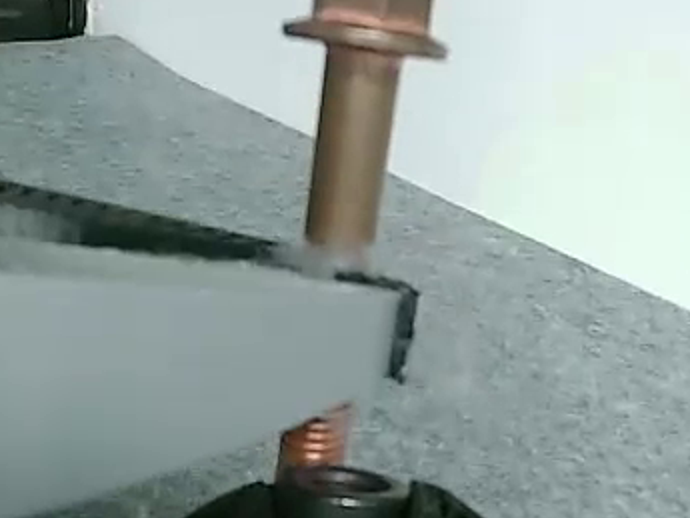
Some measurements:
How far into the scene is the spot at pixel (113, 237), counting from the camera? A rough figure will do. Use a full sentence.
The spot at pixel (113, 237) is at a depth of 0.13 m.

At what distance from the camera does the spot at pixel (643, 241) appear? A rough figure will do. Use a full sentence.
The camera sees the spot at pixel (643, 241) at a depth of 0.49 m.

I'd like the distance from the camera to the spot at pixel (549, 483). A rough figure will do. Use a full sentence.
The spot at pixel (549, 483) sits 0.33 m from the camera.

